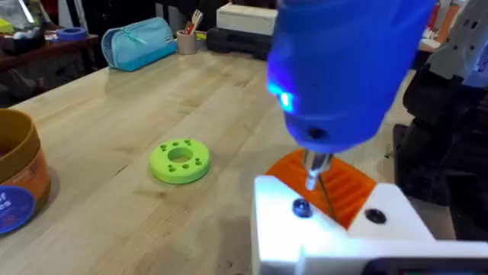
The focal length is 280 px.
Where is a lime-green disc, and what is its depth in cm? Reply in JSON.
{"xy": [180, 156], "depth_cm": 43.2}
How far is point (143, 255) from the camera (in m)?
0.304
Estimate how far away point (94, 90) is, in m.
0.614
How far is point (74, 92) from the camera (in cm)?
60.2
